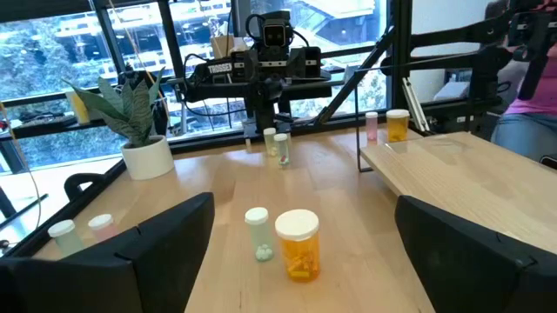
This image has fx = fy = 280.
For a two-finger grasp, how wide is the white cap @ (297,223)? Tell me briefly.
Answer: Around 4.5 cm, I'd say.
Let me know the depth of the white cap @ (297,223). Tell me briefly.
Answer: Approximately 29.5 cm.
